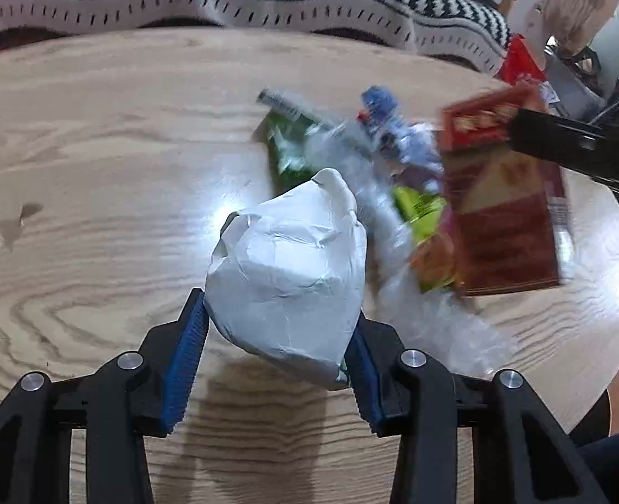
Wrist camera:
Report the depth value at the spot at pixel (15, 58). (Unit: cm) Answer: Depth: 24.5 cm.
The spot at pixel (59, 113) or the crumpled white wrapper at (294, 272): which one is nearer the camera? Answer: The crumpled white wrapper at (294, 272) is nearer.
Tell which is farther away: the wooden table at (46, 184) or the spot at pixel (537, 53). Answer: The farther one is the spot at pixel (537, 53).
